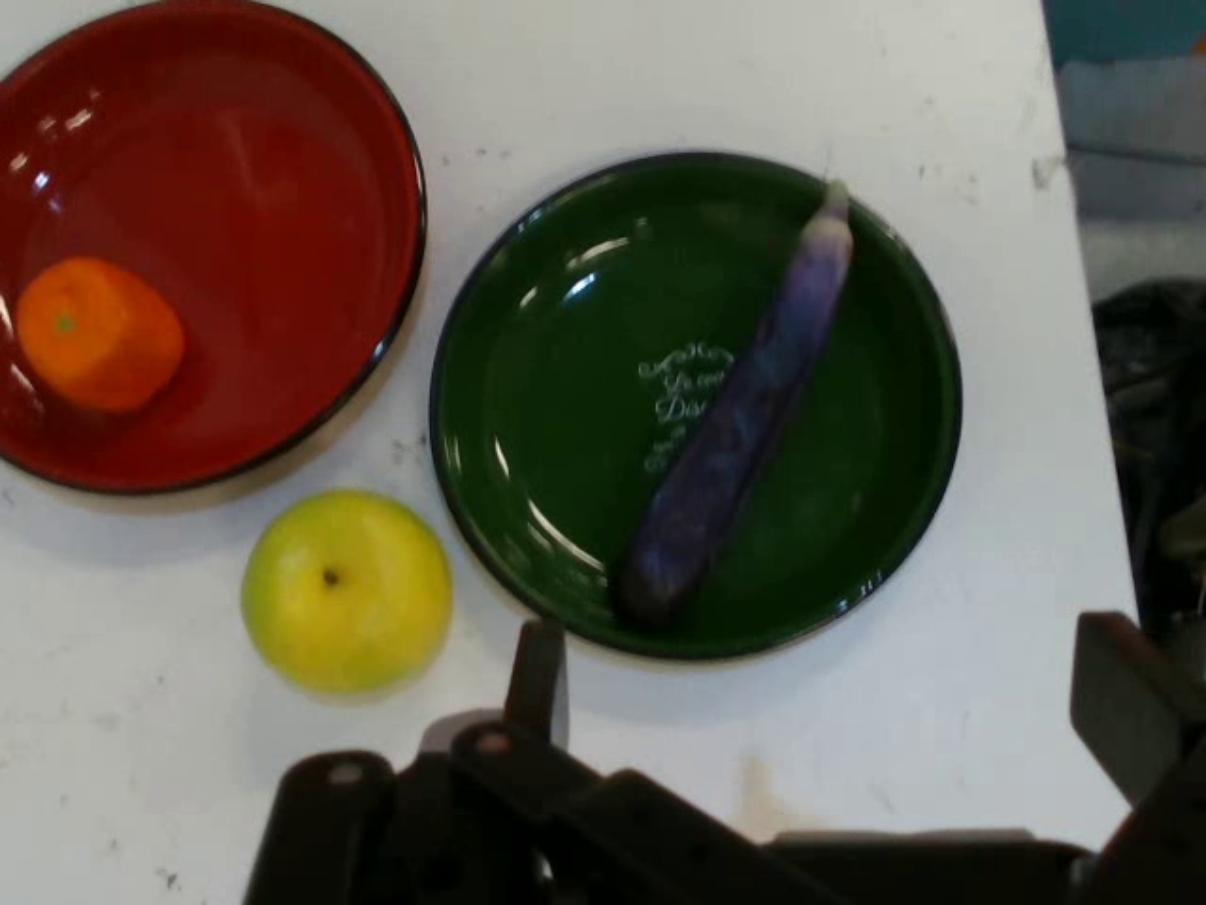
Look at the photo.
Prompt: If the purple eggplant at (684,528) and the yellow-green round fruit at (345,579) were packed in a box in reverse order from how the photo shows them, which side would the purple eggplant at (684,528) be on, left or right?
Response: Left

Prompt: To get rid of the yellow-green round fruit at (345,579) with a single half-width crop, which side should I cut away, left or right?
Response: Left

Prompt: Suppose a sheet of paper hides the photo's right half. Would most of the red plate at (211,146) be hidden?
Response: No

